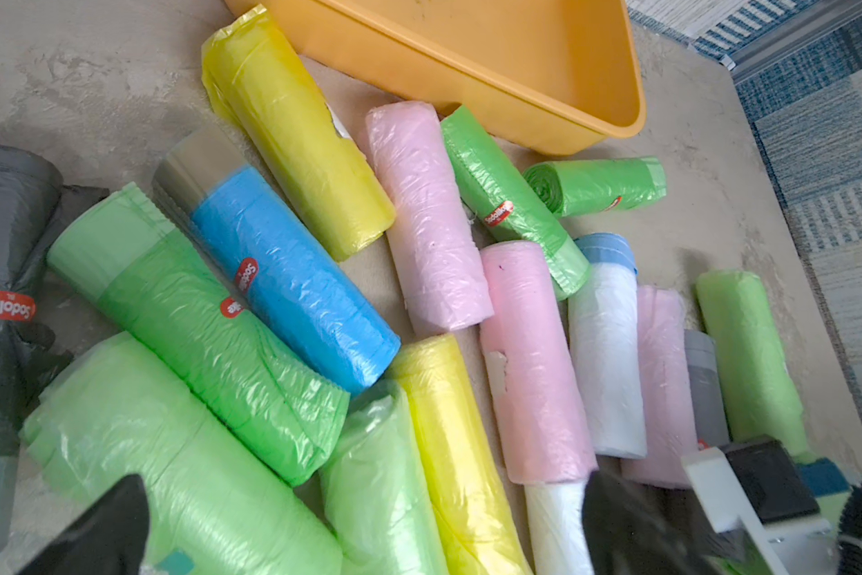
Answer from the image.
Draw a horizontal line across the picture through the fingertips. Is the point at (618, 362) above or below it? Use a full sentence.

The point at (618, 362) appears above the fingertips in the picture.

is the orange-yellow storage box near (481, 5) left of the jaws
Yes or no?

No

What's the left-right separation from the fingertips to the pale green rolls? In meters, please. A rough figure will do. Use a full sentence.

The left-right offset of the pale green rolls with respect to the end effector is 0.06 m to the left.

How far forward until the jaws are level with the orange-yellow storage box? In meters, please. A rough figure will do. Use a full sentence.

For the fingertips to be even with the orange-yellow storage box, the arm must advance 0.41 m.

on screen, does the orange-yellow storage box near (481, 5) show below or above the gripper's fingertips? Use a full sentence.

In the picture, the orange-yellow storage box near (481, 5) is above the gripper's fingertips.

